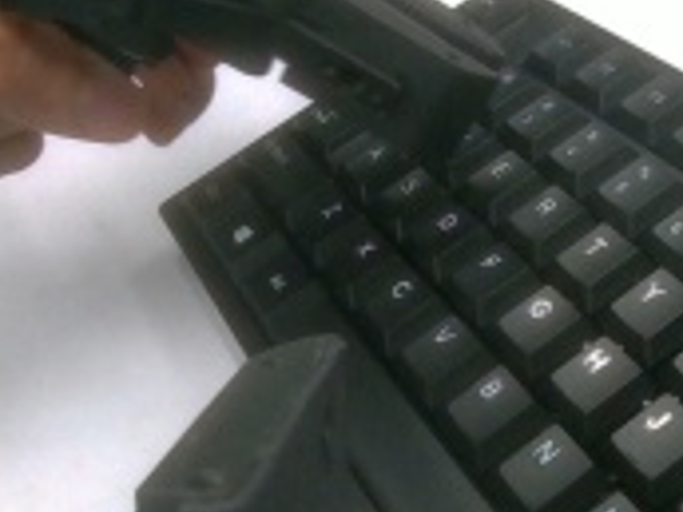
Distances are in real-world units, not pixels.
How far is pixel (375,125) to pixel (542,311)? A rough figure will do. Reply in plain English.
Approximately 5 cm.

How far is pixel (442,394) to pixel (140,236)? A rough figure will do. Reply in plain English.
Approximately 14 cm.

How far is pixel (240,406) to pixel (430,271)? A rough figure will do. Reply in plain English.
Approximately 12 cm.

